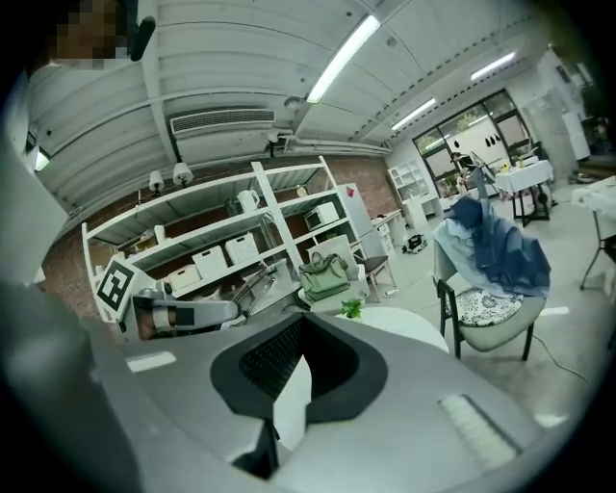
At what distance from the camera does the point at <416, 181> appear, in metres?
About 3.417 metres.
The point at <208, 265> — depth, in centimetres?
111.8 centimetres, roughly.
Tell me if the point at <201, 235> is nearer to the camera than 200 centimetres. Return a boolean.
True
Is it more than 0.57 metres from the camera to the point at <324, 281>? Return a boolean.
True
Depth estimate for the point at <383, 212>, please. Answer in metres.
Around 3.528 metres.
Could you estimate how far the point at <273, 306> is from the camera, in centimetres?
Approximately 185.1 centimetres.
